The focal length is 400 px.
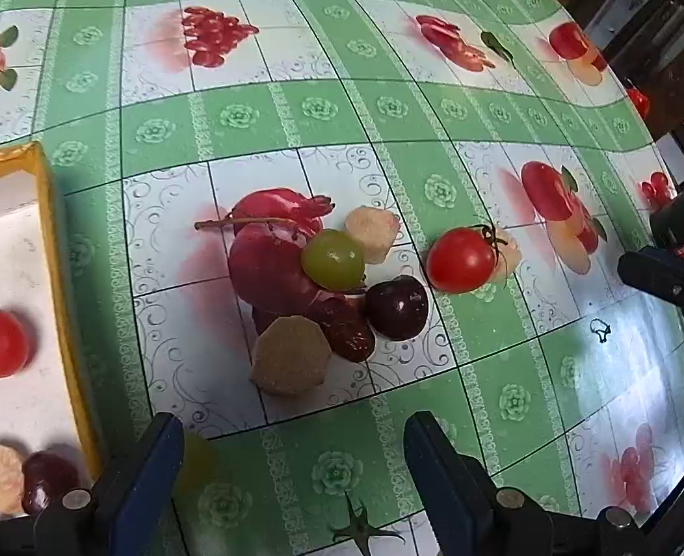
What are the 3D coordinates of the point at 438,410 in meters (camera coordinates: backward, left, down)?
(-0.176, -0.046, 0.061)

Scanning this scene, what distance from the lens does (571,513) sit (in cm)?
17.2

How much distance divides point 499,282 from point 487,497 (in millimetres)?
157

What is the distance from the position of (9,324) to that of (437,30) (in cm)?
39.1

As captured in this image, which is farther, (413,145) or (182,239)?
(413,145)

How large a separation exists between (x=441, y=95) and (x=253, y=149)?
0.15m

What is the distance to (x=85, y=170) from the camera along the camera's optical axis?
17.7cm

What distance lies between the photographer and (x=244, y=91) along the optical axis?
0.22 meters

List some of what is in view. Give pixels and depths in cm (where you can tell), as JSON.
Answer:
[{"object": "yellow-edged tray", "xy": [43, 251]}, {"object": "desk", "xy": [378, 147], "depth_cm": 22.9}]

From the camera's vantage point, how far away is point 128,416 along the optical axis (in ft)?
0.46

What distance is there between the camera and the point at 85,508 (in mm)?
59

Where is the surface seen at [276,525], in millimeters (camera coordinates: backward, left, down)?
(-138, 24, 99)

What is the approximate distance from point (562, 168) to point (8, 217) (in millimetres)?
376

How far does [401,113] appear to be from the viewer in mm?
248

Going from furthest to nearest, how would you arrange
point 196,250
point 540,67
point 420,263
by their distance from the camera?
point 540,67
point 420,263
point 196,250

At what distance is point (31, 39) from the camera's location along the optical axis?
188mm

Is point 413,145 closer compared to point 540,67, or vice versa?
point 413,145

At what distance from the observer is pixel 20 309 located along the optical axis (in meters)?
0.14
